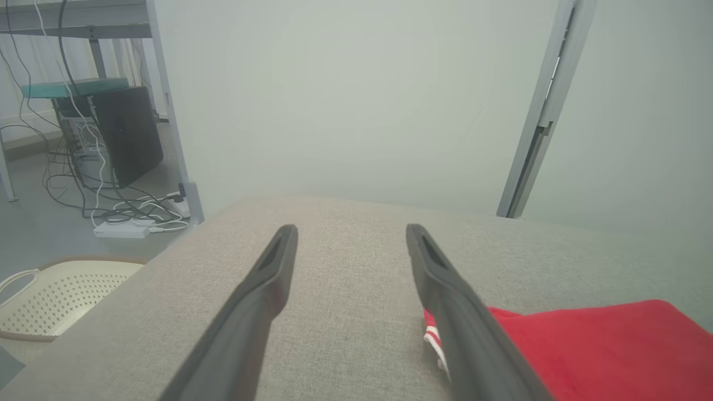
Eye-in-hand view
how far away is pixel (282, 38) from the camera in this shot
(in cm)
In camera coordinates, pixel (282, 38) has a depth of 64.1cm.
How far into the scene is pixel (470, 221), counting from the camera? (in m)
Pixel (470, 221) appears at a camera distance of 0.431m.
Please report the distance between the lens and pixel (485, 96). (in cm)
The camera sees pixel (485, 96) at a depth of 63.1cm.
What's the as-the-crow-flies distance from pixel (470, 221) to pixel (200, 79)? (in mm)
Between pixel (470, 221) and pixel (200, 79), the distance is 756mm.
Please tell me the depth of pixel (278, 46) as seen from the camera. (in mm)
In this image, the depth of pixel (278, 46) is roughly 651mm.
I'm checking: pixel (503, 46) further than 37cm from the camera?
Yes
